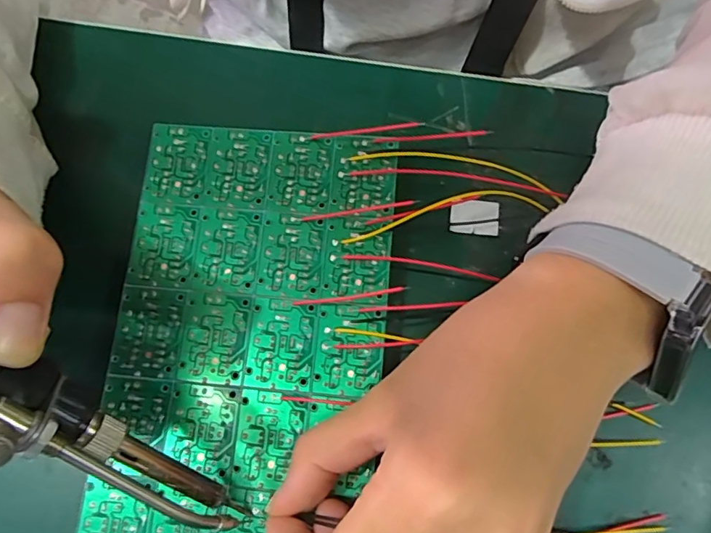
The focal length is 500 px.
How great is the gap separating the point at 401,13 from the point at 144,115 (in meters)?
0.17

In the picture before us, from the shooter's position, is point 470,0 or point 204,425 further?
point 470,0

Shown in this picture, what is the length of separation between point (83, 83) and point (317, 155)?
0.393 feet

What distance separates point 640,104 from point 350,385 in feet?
0.46

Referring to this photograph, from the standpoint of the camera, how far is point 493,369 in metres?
0.14

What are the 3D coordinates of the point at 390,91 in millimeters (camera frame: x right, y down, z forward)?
(15, -79, 234)

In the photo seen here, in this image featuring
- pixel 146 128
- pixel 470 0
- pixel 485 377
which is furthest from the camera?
pixel 470 0

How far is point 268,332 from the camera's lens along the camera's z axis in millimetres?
189

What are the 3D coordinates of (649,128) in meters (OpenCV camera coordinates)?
(0.101, -0.047, 0.182)

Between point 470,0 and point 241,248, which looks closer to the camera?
point 241,248

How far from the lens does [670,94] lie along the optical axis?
0.17 meters

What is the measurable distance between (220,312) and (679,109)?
0.567ft

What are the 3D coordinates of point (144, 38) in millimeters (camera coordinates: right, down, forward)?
(-101, -108, 243)

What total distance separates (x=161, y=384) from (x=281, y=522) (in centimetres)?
6.8

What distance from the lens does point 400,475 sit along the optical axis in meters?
0.12

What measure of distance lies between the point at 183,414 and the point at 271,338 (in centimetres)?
4.3

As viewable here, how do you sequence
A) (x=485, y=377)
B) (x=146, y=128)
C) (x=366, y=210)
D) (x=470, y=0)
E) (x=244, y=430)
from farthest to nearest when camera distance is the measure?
(x=470, y=0) > (x=146, y=128) > (x=366, y=210) > (x=244, y=430) > (x=485, y=377)

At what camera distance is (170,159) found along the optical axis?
0.21m

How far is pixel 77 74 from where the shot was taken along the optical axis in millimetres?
233

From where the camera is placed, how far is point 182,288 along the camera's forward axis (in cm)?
19.3

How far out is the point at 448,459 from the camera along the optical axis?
0.390 feet

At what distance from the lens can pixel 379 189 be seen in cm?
20.4

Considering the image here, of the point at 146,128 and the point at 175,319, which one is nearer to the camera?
the point at 175,319
